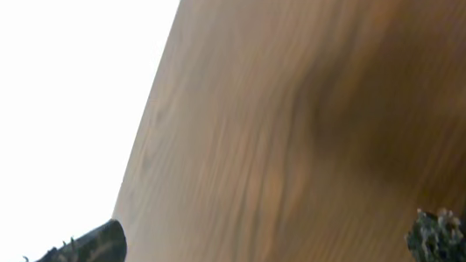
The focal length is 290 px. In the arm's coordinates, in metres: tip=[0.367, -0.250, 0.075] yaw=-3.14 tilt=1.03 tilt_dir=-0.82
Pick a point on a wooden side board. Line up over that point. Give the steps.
Wooden side board: at (328, 88)
Going straight down, the gripper lands at: (385, 236)
Gap right in the image ≈ -0.029 m
Gap up in the image ≈ 0.095 m
Image right, in the arm's axes = (cos(yaw), sin(yaw)) = (cos(-3.14), sin(-3.14)) = (-1.000, -0.002)
Image up, in the arm's axes = (-sin(yaw), cos(yaw)) = (0.002, -1.000)
Move = gap right × image right + gap up × image up = -0.029 × (-1.000, -0.002) + 0.095 × (0.002, -1.000) = (0.029, -0.095) m
Target = tip + move = (0.367, -0.250) + (0.029, -0.095) = (0.396, -0.345) m
Length of the move = √(0.029² + (-0.095)²) = 0.099 m
Lined up before moving (within 0.02 m)? 0.099 ≥ 0.02, so no
